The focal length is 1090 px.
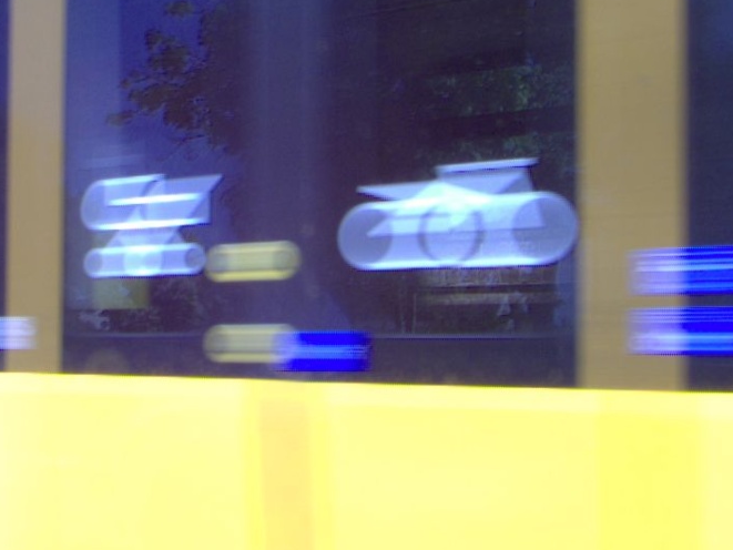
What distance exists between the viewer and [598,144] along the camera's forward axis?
2147mm

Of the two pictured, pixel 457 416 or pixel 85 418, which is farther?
pixel 85 418

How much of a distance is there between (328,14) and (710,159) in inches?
33.9

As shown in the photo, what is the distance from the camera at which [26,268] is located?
2.64 m

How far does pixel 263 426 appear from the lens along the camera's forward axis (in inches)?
94.7

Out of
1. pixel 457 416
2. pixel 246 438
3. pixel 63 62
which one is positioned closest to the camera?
pixel 457 416

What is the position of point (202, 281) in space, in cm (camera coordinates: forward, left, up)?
(251, 39, -1)

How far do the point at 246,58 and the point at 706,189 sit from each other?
1.02m

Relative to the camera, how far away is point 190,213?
99.8 inches

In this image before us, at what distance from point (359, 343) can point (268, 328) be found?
8.9 inches

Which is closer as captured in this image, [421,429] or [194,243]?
[421,429]

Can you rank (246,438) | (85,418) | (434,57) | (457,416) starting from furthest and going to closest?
1. (434,57)
2. (85,418)
3. (246,438)
4. (457,416)

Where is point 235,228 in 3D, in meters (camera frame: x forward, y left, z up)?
(2.50, 0.31, 0.10)

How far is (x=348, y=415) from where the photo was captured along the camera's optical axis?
2.34 meters

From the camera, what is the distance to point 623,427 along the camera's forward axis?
2.12 meters

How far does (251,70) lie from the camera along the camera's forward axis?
2.46 meters

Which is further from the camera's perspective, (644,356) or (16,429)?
(16,429)

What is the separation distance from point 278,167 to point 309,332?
1.22 feet

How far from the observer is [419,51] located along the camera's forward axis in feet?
16.1

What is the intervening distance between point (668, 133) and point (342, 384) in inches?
31.6

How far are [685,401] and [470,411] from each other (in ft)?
1.30

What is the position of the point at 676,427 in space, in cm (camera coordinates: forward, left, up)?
(204, -55, -26)

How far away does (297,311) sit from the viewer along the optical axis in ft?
7.86
